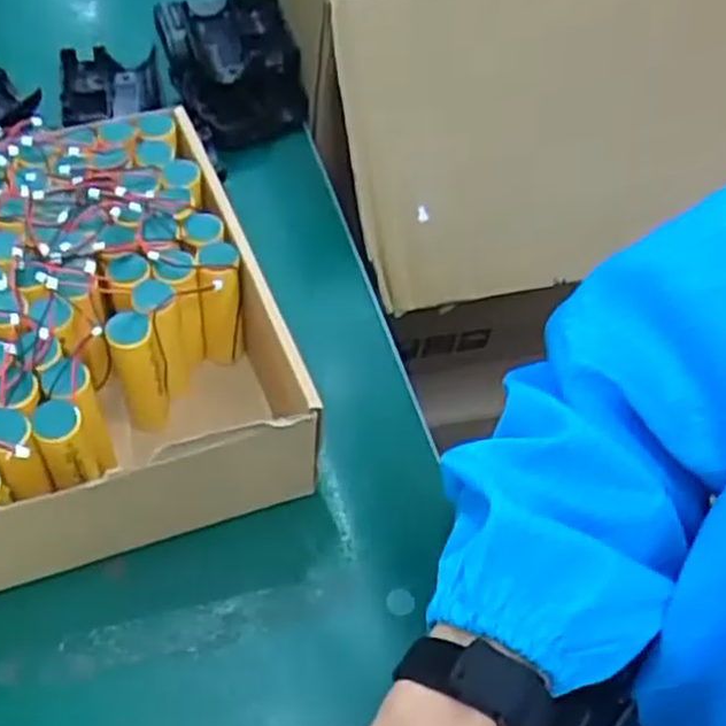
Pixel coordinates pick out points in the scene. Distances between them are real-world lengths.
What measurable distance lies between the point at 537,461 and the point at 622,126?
14.68 inches

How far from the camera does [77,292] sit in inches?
16.49

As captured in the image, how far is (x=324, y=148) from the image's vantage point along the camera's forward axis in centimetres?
61.5

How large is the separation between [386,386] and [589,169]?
283 millimetres

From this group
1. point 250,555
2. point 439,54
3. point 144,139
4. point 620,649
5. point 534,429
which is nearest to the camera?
point 620,649

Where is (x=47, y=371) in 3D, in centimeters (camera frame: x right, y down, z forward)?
(-14.3, 0.4, 38.9)

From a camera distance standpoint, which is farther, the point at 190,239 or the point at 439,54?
the point at 439,54

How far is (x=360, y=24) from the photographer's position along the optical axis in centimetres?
53.9

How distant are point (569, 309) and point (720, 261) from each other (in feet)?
0.221

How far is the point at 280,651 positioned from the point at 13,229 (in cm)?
25.2

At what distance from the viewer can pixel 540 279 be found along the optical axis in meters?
0.556

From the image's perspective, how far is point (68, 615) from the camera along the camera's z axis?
39.2 centimetres

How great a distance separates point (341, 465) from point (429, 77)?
0.890ft

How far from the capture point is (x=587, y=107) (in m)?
0.634

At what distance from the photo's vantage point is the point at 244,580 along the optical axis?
0.408 meters

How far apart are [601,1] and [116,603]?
1.477 ft

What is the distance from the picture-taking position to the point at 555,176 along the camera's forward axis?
68.3 centimetres

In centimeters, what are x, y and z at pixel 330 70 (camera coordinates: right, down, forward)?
(-2.1, -17.7, 55.9)

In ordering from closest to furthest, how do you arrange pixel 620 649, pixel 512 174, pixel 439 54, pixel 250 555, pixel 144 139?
pixel 620 649 → pixel 250 555 → pixel 144 139 → pixel 439 54 → pixel 512 174

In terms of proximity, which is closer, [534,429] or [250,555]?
[534,429]

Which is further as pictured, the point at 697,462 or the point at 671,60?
the point at 671,60

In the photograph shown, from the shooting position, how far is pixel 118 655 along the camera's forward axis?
0.383 meters

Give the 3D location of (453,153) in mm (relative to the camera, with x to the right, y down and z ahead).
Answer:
(62, -144, 635)
